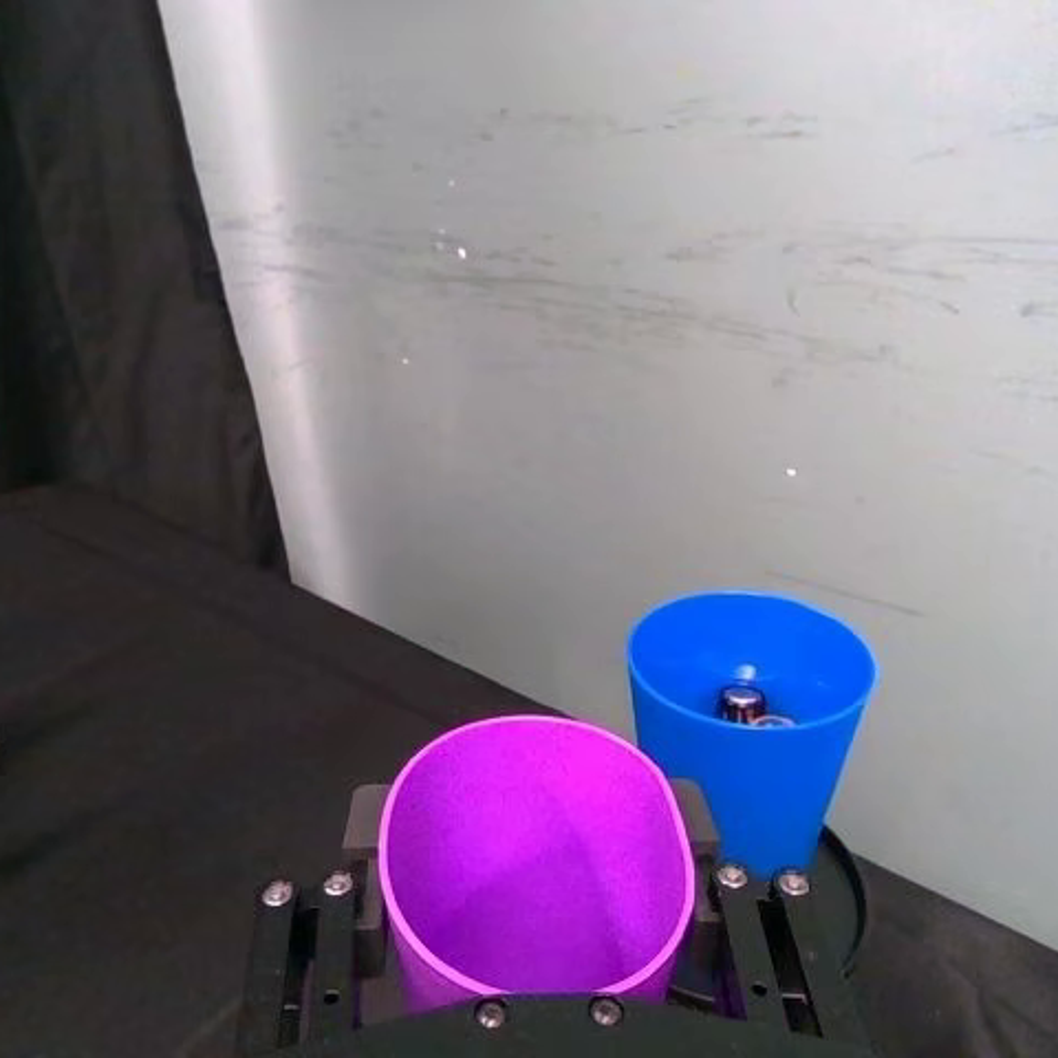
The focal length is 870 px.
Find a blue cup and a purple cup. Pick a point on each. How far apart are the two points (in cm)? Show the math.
Blue cup: pixel (765, 781), depth ≈ 21.1 cm
Purple cup: pixel (536, 847), depth ≈ 16.8 cm
Difference in the image plane ≈ 6.0 cm
Depth difference = 21.1 - 16.8 = 4.3 cm
Total distance = √(difference in the image plane² + depth difference²) = √(6.0² + 4.3²) = 7.4 cm
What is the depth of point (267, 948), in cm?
12.9
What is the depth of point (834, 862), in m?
0.27
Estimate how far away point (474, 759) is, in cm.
16.3
